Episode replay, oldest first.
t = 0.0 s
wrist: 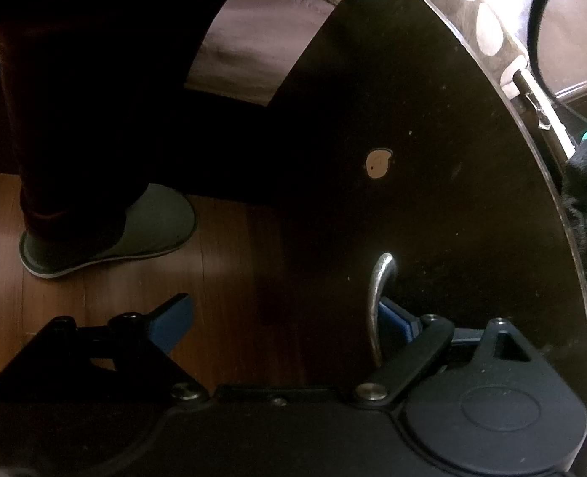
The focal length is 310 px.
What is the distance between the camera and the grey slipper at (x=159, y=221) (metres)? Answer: 0.380 meters
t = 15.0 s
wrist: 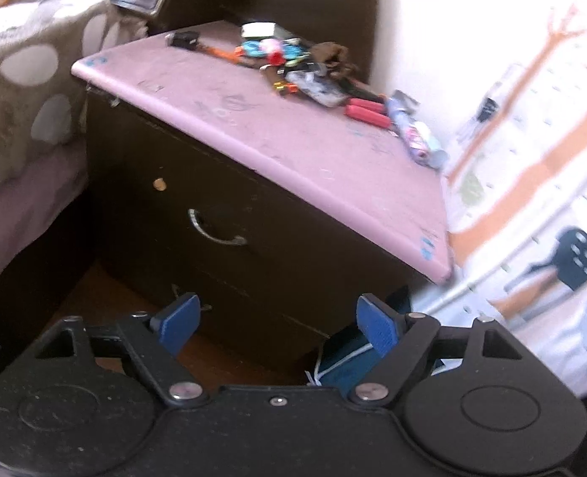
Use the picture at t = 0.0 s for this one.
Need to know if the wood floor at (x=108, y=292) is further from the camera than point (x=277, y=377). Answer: no
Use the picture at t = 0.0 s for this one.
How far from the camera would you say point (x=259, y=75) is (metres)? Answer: 0.271 meters
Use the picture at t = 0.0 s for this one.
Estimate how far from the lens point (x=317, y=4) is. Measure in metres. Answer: 0.219 meters
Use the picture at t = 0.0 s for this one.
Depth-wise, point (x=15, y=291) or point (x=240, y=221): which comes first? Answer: point (x=15, y=291)
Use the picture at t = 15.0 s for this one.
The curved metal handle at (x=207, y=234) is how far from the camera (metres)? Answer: 0.353 meters
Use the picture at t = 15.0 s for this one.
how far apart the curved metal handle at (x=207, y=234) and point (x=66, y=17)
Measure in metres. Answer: 0.378 meters
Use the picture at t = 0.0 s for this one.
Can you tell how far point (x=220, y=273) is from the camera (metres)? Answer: 0.452 meters
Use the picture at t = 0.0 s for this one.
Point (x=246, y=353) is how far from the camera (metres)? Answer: 0.433 meters
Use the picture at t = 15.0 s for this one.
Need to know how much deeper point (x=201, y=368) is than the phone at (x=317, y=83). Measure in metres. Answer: 0.190 meters
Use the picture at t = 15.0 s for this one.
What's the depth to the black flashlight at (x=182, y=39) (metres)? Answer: 0.340 meters
